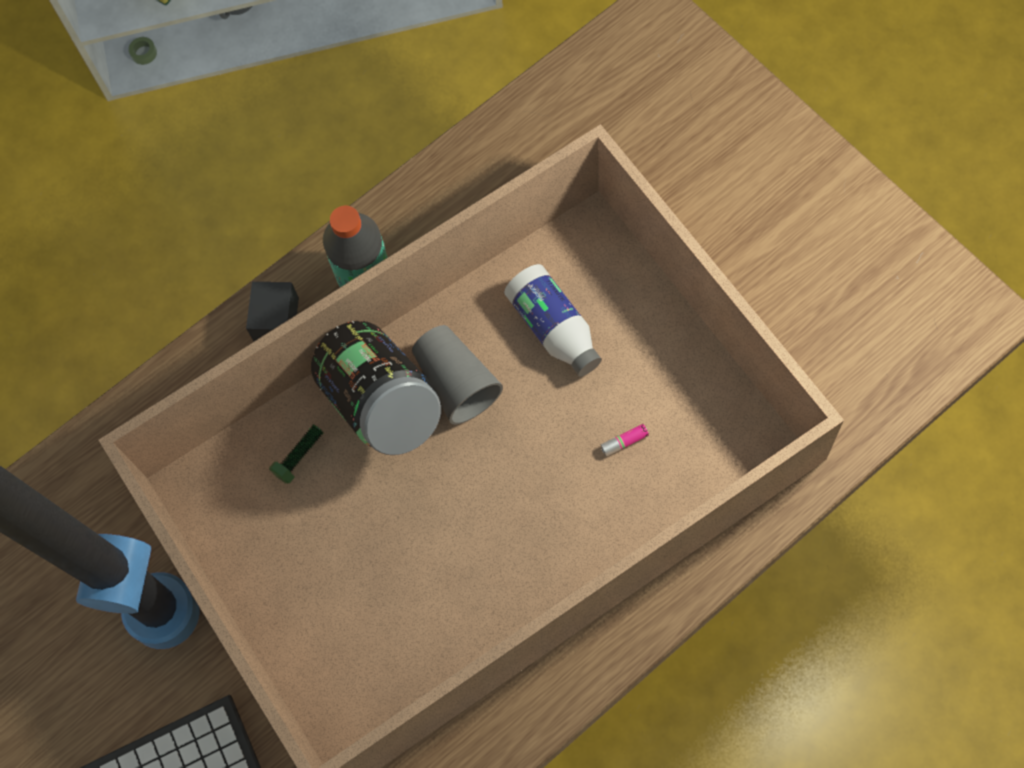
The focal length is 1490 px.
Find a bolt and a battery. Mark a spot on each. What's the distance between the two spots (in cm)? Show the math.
Bolt: at (296, 455), depth ≈ 154.7 cm
Battery: at (624, 440), depth ≈ 153.6 cm
Offset across the image ≈ 33.9 cm
Depth offset = 154.7 − 153.6 = 1.1 cm
Total distance = √(offset across the image² + depth offset²) = √(33.9² + 1.1²) = 33.9 cm
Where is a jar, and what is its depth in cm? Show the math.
Position in the image: (375, 388)
Opposite edges: (325, 335), (424, 441)
Apparent span = √((424 − 325)² + (441 − 335)²) = 145 px
True span ≈ 15.4 cm
Depth = focal length × true span ÷ apparent span = 1490 × 15.4 ÷ 145 = 158.2 cm
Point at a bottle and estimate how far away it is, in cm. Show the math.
Position in the image: (352, 244)
Opposite edges: (326, 252), (379, 231)
Apparent span = √((379 − 326)² + (252 − 231)²) = 57 px
True span ≈ 5.8 cm
Depth = focal length × true span ÷ apparent span = 1490 × 5.8 ÷ 57 = 151.6 cm
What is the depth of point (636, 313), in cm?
160.1
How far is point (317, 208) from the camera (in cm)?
270.6
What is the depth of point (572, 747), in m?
2.34
